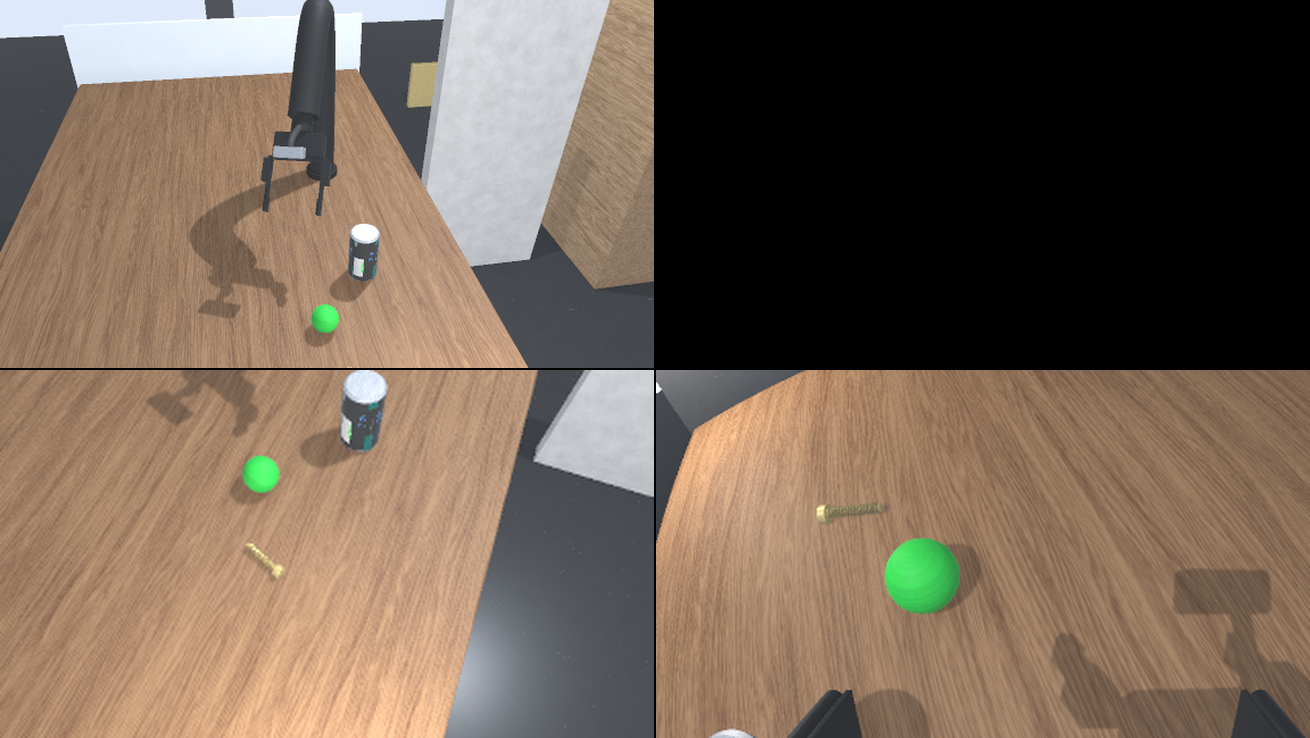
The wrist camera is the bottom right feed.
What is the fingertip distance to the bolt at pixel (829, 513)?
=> Approx. 14.4 inches.
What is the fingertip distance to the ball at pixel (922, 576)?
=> Approx. 8.0 inches.
